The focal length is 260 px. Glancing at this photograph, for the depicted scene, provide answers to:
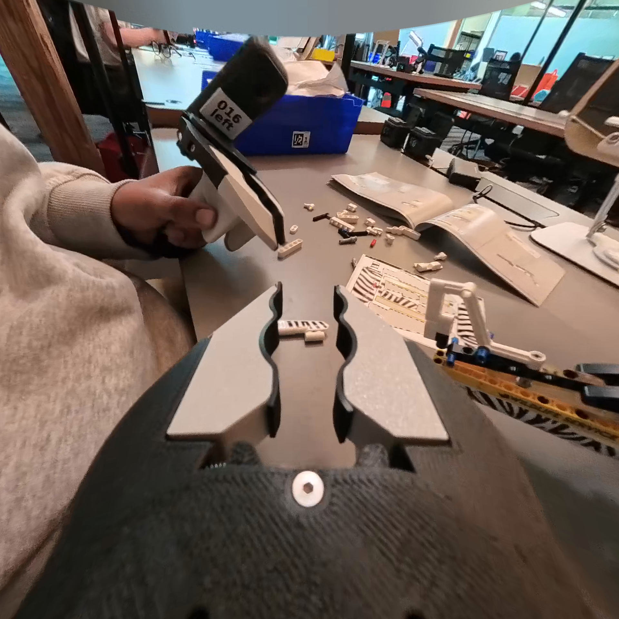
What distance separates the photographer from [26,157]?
187 mm

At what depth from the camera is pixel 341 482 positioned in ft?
0.167

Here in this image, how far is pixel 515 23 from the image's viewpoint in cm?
423.8

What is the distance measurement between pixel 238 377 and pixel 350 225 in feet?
1.126

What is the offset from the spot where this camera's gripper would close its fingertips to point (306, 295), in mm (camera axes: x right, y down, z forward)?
(-3, 0, 110)

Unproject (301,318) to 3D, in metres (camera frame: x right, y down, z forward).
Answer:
(-0.008, 0.008, 0.241)

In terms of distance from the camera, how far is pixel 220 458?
2.56 inches

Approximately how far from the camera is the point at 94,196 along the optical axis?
223 millimetres

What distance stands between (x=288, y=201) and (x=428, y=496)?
413 millimetres

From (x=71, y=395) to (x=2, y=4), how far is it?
73.32 inches

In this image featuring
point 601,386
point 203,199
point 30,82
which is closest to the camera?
point 601,386

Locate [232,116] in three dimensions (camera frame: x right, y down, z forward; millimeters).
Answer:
(-74, -185, 249)

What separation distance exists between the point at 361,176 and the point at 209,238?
1.274 ft

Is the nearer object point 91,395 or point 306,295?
point 91,395

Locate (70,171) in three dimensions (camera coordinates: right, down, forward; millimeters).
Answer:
(-214, -124, 233)

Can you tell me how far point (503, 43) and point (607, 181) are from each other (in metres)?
5.218

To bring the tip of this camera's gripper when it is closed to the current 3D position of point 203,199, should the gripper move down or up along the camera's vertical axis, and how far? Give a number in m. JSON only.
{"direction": "up", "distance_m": 0.081}

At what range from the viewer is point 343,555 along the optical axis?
42mm

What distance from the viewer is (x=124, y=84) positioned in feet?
4.554

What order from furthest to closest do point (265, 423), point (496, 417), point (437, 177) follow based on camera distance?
point (437, 177) → point (496, 417) → point (265, 423)

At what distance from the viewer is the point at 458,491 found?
0.053 meters

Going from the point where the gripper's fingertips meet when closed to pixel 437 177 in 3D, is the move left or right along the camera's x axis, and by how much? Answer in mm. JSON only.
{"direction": "right", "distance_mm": 287}

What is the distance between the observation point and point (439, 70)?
252.9 centimetres

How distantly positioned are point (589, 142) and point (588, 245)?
166mm

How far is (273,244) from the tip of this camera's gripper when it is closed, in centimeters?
5.7

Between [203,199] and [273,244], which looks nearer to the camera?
[273,244]

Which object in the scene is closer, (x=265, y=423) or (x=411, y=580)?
(x=411, y=580)
